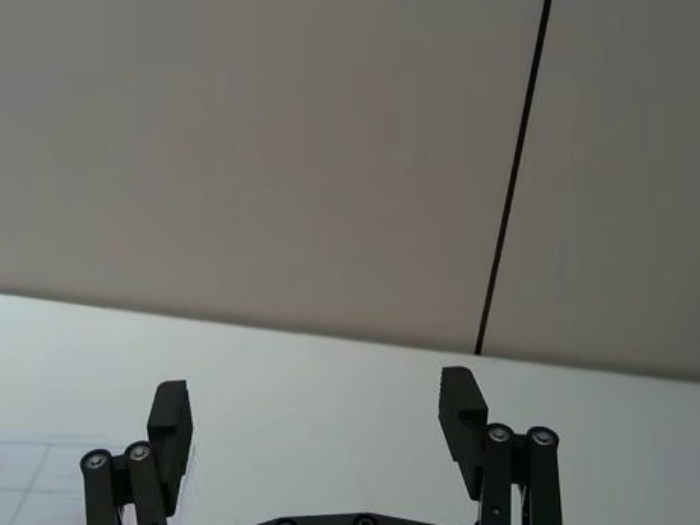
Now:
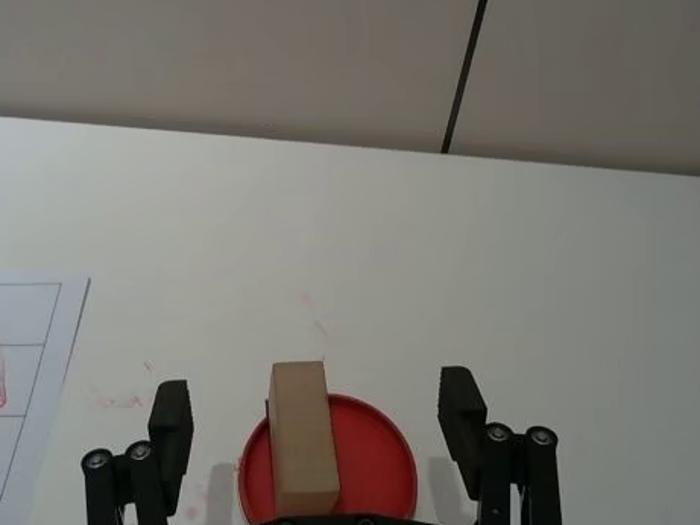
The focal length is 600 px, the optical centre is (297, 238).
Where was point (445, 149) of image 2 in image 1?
[478, 351]
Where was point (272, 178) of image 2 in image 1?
[336, 370]
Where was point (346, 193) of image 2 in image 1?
[395, 386]
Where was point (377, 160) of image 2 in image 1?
[420, 359]
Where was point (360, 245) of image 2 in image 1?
[404, 430]
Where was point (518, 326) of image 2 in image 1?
hidden
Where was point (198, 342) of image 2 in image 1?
[273, 504]
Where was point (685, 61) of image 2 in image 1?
[664, 293]
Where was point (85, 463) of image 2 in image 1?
on the gripper
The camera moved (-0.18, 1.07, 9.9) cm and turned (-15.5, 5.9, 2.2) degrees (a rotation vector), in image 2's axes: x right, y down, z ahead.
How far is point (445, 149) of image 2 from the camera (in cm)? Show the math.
In image 1: (478, 351)
Lens distortion: small
Without the rotation = (478, 351) rotated by (15.5, -5.9, -2.2) degrees = (411, 181)
Shift in x = 411 - 445 = -34 px
Pixels from centre = 411 - 297 = 114 px
Depth = (focal length * move right - pixels from centre * move ahead) / shift = (600 * (-0.18) - 114 * 9.9) / (-34) = (-108 - 1128.6) / (-34) = -1236.6 / (-34) = 36.4 cm
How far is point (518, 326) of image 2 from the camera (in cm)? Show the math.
In image 1: hidden, so can't triangulate
Depth by eye: about 27.9 cm
